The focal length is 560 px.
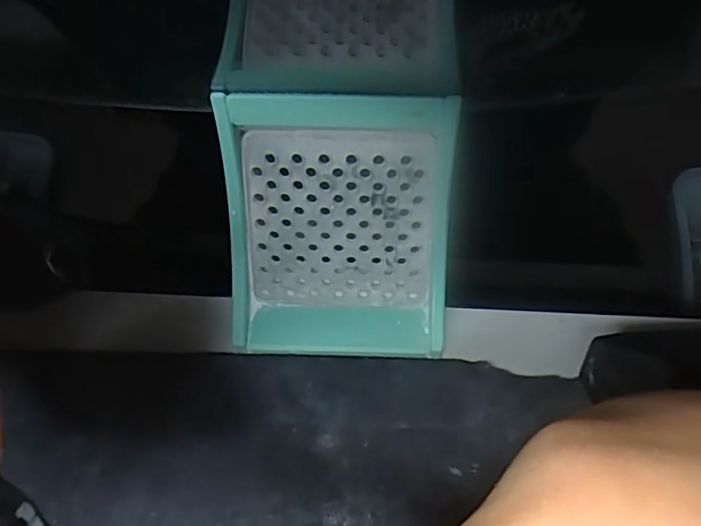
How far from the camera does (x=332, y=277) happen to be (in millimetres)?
201

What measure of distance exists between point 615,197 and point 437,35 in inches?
16.05

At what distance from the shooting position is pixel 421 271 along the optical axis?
0.200 meters

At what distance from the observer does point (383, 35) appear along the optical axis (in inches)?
7.24

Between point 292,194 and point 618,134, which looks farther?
point 618,134

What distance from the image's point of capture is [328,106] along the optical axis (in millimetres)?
172

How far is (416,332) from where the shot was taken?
200mm

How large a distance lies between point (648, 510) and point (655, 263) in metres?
0.498

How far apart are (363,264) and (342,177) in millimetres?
33

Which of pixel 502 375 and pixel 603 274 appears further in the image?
pixel 603 274

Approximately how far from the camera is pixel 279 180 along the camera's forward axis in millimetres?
188

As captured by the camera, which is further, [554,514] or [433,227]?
[433,227]

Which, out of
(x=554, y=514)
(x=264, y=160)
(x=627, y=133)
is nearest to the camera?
(x=554, y=514)

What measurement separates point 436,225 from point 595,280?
0.404 m

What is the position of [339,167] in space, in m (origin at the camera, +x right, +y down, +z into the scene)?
(-0.004, -0.032, 0.185)

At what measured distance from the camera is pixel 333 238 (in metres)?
0.195

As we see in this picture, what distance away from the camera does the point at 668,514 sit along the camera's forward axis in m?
0.080

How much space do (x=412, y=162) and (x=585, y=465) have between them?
4.62 inches

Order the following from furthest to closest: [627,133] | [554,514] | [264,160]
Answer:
1. [627,133]
2. [264,160]
3. [554,514]

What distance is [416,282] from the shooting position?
0.658 ft

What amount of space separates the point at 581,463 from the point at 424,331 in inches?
4.46

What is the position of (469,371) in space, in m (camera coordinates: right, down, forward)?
(0.042, 0.039, 0.198)

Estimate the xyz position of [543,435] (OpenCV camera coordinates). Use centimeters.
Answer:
(3.3, 3.0, 9.6)
